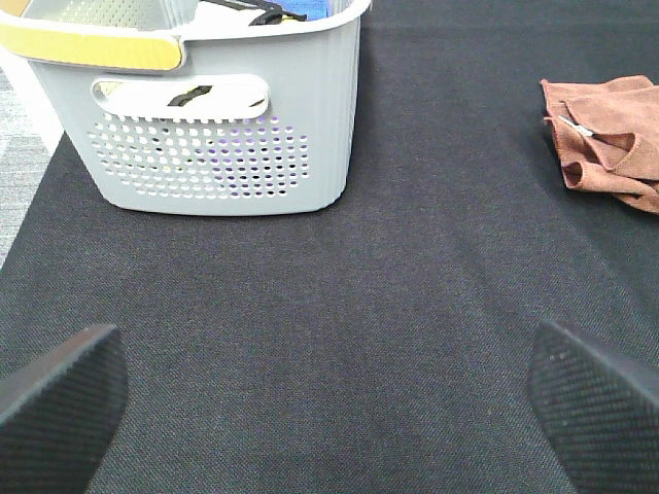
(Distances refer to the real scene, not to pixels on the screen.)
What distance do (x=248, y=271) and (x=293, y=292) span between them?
0.137 feet

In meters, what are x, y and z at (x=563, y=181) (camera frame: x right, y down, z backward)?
(0.207, -0.038, -0.449)

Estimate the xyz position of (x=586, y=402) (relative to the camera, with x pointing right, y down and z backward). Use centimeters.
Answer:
(4.7, 3.3, -9.4)

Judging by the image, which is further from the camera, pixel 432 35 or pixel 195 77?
pixel 432 35

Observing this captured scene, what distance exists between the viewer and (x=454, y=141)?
48.5cm

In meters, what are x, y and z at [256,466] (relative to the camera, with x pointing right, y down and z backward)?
(-0.042, 0.145, -0.306)

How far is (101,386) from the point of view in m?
0.101

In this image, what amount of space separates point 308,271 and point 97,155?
0.179 m

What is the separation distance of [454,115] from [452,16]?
0.194 m

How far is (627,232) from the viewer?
41.5 centimetres

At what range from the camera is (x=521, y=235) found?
41.3 centimetres

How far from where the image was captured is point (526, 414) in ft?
1.063

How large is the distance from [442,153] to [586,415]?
39.8 centimetres

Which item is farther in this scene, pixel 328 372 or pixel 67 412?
pixel 328 372

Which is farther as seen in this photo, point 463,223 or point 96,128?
point 463,223

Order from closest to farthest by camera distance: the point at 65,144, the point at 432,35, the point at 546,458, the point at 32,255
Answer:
the point at 546,458, the point at 32,255, the point at 65,144, the point at 432,35

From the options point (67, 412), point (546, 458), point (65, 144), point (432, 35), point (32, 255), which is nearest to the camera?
point (67, 412)

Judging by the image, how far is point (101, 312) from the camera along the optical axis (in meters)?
0.376

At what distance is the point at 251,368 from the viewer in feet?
1.130

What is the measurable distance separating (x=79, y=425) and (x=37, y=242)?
378mm

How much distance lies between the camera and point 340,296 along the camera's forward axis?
14.88 inches

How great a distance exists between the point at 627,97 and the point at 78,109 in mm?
464

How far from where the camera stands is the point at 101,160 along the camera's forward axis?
15.04 inches
